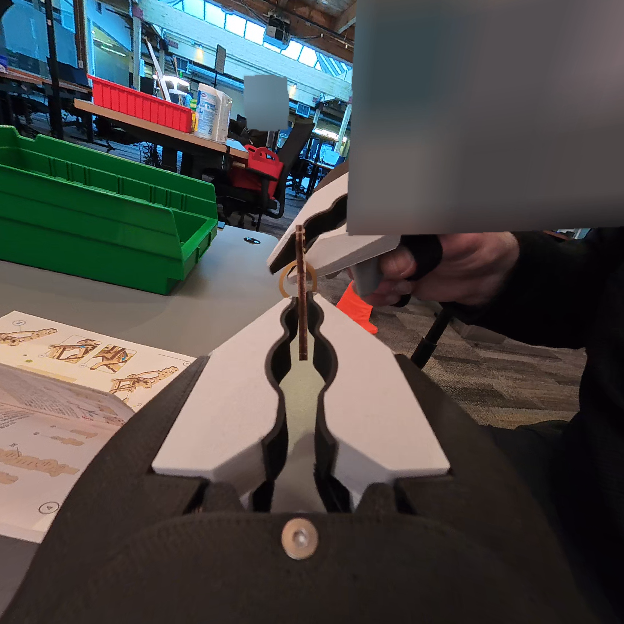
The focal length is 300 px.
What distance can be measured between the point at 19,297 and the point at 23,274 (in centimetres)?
4.7

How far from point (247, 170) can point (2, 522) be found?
216.1 cm

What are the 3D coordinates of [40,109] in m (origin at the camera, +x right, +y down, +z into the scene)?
(-3.106, -2.296, 3.471)

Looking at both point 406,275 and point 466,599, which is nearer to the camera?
point 466,599

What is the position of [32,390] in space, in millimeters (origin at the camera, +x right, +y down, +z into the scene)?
(-142, 40, 146)

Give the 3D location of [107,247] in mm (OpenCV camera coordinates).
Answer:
(-213, -66, 311)

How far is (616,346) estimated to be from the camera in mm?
233

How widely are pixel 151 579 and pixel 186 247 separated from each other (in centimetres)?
36.4

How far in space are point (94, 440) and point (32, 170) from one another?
1.581 ft

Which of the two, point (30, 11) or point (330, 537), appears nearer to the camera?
point (330, 537)

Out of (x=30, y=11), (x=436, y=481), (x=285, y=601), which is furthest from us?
(x=30, y=11)

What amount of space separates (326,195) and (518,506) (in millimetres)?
175

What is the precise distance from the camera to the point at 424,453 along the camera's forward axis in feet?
0.21

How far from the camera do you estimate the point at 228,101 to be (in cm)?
159.6

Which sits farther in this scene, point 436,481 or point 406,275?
point 406,275

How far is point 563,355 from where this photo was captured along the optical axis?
265.2cm

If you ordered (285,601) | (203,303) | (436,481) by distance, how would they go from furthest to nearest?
1. (203,303)
2. (436,481)
3. (285,601)

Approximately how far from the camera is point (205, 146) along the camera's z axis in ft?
4.82

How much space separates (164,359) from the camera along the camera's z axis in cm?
25.7

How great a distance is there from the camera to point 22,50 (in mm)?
4546

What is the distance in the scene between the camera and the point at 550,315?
28.0cm

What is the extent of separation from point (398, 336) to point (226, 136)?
1.55m

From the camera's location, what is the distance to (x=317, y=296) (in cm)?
12.7
